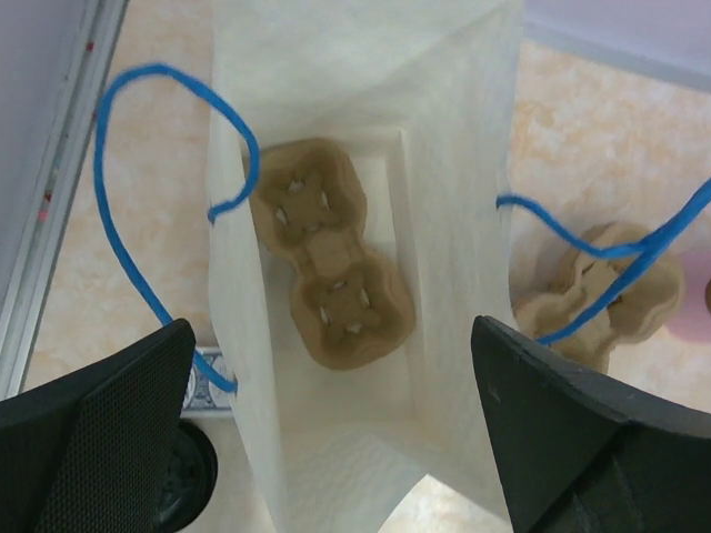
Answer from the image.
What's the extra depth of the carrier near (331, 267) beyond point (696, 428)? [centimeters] 37.8 cm
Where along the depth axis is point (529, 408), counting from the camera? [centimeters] 10.7 cm
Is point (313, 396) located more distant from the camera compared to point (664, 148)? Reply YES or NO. NO
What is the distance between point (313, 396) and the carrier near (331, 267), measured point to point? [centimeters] 13.4 cm
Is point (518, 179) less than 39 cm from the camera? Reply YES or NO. NO
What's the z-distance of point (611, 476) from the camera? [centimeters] 7.7 cm
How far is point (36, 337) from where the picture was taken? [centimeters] 43.9 cm
